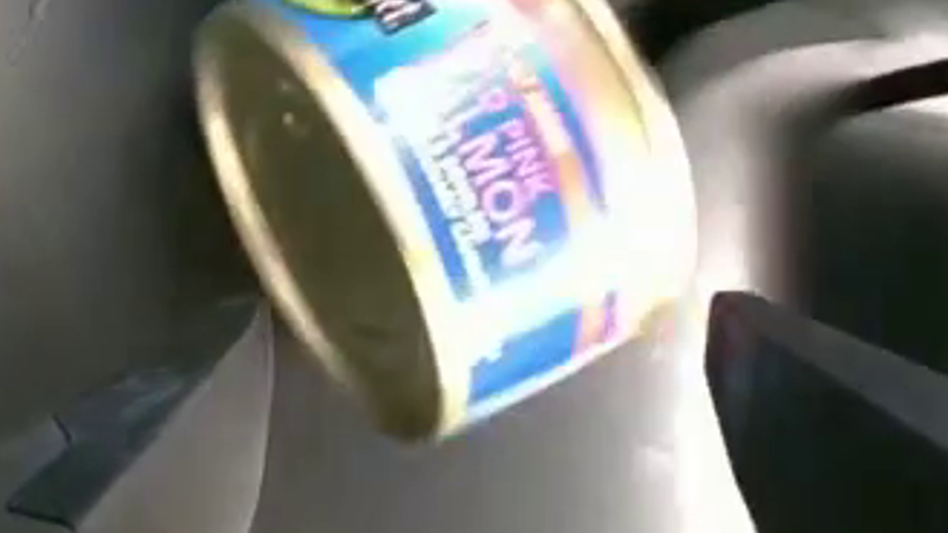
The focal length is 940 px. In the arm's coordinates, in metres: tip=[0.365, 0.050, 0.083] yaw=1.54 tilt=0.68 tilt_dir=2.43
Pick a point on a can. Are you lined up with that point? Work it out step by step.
Can: pixel (442, 171)
Going straight down, the gripper lands at: (448, 334)
Error right in the picture ≈ -0.004 m
Error up in the picture ≈ 0.020 m
Picture right, in the arm's axes = (cos(yaw), sin(yaw)) = (cos(1.54), sin(1.54)) = (0.031, 1.000)
Picture up, in the arm's axes = (-sin(yaw), cos(yaw)) = (-1.000, 0.031)
Move = error right × picture right + error up × picture up = -0.004 × (0.031, 1.000) + 0.020 × (-1.000, 0.031) = (-0.020, -0.003) m
Target = tip + move = (0.365, 0.050) + (-0.020, -0.003) = (0.345, 0.047) m
Distance to move = √((-0.020)² + (-0.003)²) = 0.02022 m
Lined up (within 0.02 m)? 0.02022 ≥ 0.02, so no
